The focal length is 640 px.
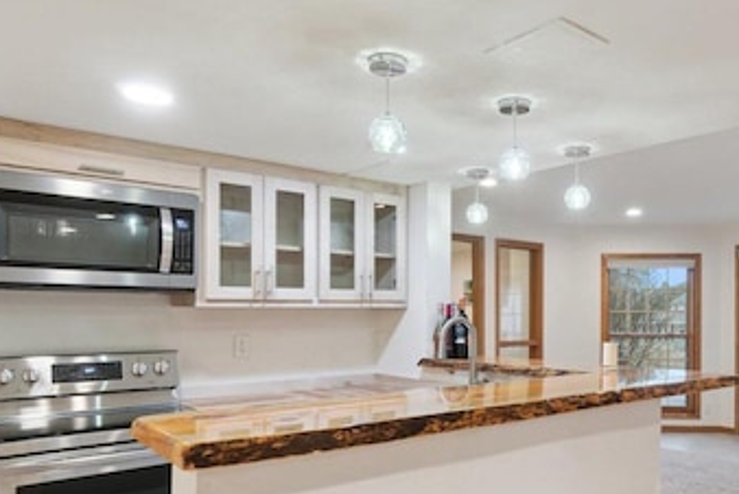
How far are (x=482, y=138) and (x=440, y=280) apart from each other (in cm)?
122

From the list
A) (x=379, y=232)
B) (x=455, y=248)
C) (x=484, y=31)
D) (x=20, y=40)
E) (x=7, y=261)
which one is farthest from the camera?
(x=455, y=248)

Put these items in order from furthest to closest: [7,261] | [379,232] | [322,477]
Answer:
[379,232]
[7,261]
[322,477]

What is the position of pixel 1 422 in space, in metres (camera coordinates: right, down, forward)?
(-1.49, 0.75, 2.95)

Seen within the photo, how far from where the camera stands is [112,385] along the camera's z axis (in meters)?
3.29

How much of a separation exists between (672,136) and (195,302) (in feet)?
7.88

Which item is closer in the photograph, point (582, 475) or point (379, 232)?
point (582, 475)

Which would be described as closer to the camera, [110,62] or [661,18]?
[661,18]

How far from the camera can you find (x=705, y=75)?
6.64 feet

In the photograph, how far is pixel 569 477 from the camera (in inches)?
79.6

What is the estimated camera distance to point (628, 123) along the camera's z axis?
257cm

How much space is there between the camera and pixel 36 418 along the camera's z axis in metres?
3.03

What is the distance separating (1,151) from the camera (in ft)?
9.75

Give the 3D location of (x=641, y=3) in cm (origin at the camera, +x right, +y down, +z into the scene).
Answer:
(71, -63, 160)

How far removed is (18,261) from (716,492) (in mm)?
4466

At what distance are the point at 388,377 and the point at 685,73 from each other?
8.63 ft

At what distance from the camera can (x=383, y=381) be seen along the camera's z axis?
13.0 feet

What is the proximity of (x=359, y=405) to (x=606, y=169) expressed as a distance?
314 centimetres

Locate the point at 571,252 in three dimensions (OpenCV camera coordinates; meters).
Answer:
(2.31, 0.06, 6.98)

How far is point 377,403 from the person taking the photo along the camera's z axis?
69.5 inches

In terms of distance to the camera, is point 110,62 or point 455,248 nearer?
point 110,62

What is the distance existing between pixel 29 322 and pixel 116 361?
40cm

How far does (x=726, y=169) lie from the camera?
4050 millimetres
